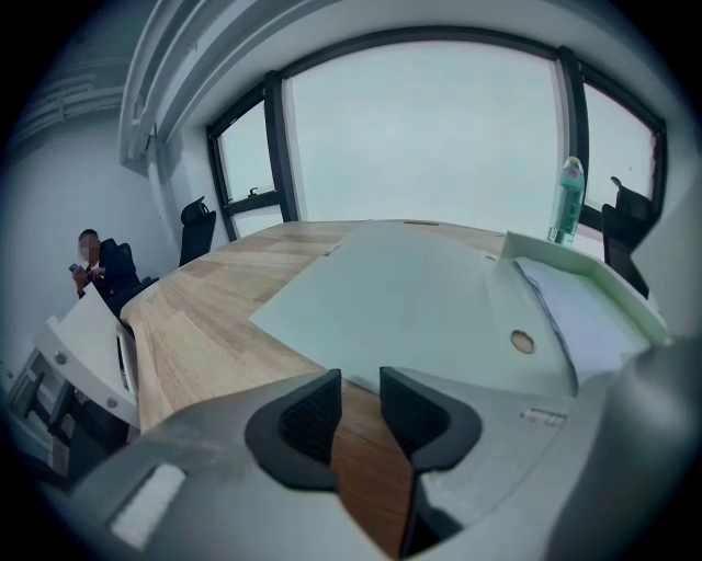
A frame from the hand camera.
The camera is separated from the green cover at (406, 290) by 0.179 m.
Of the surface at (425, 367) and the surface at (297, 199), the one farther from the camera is the surface at (297, 199).
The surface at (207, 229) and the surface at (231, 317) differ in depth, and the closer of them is the surface at (231, 317).
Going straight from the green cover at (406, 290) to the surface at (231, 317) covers 0.212 m.
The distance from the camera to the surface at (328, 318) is 0.158 m.
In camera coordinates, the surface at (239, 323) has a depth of 0.165 m.
